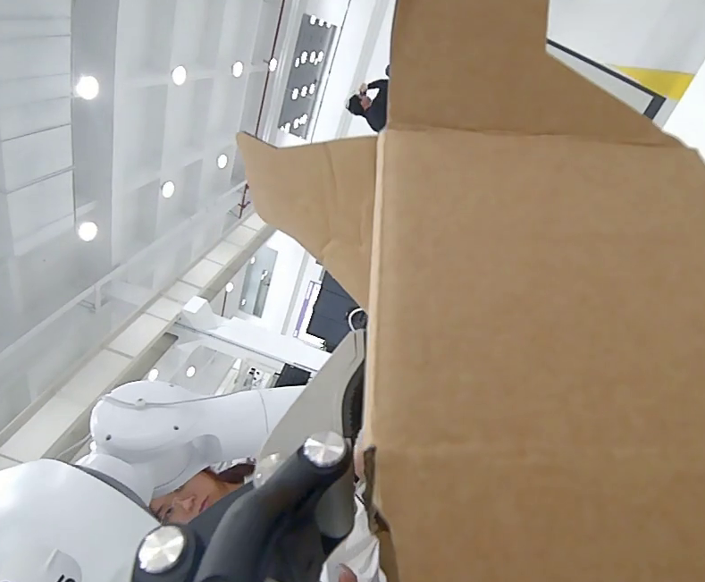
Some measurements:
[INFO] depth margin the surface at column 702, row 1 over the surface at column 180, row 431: 0.95 m
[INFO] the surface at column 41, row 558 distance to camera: 0.31 m
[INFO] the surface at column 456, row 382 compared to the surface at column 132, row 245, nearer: the surface at column 456, row 382
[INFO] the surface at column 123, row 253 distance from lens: 5.93 m
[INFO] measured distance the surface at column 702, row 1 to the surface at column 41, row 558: 2.32 m
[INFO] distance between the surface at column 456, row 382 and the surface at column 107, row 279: 6.51 m
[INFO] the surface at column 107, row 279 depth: 5.73 m
